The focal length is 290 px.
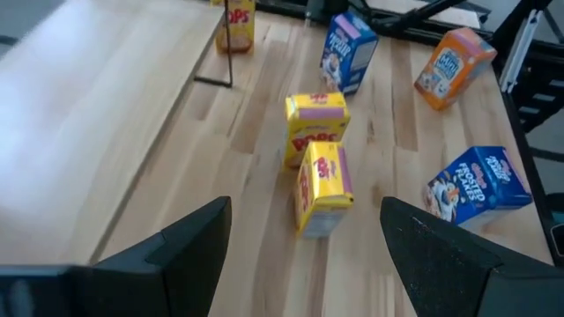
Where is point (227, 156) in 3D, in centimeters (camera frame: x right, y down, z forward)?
(-8.6, -0.7, 43.8)

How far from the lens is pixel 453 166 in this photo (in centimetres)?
37.0

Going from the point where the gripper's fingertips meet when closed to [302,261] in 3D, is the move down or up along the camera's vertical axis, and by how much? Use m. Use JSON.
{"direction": "down", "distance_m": 0.110}

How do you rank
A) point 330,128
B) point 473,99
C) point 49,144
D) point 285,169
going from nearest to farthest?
1. point 49,144
2. point 330,128
3. point 285,169
4. point 473,99

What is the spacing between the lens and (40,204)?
22.6 centimetres

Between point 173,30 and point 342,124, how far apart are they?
0.241 m

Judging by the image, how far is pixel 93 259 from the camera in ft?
0.701

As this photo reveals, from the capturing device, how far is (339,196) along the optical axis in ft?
0.922

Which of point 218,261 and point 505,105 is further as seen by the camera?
point 505,105

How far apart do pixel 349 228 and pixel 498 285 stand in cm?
35.2

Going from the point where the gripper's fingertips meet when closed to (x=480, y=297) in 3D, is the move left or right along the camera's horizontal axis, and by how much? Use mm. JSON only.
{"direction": "right", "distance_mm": 31}

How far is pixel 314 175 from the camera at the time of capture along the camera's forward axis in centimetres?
29.4

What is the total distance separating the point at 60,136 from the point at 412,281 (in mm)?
306

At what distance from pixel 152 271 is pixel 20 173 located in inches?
10.50

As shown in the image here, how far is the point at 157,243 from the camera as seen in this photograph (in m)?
0.068

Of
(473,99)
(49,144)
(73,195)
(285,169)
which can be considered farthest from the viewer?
(473,99)

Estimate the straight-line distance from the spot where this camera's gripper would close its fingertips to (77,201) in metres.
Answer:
0.216

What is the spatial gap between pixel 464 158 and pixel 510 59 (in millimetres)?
390

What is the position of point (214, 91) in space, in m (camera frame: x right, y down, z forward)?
(-0.123, -0.124, 0.506)

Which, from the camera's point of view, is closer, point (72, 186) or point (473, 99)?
point (72, 186)

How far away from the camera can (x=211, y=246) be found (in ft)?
0.275

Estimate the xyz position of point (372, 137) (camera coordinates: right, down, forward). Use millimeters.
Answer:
(150, -39, 485)

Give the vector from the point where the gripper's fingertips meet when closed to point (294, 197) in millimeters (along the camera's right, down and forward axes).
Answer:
(5, 33, 297)

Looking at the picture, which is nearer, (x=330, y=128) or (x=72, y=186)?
(x=72, y=186)

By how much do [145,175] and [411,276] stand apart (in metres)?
0.400

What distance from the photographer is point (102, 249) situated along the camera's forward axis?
0.221 m

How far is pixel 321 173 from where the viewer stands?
29.1 cm
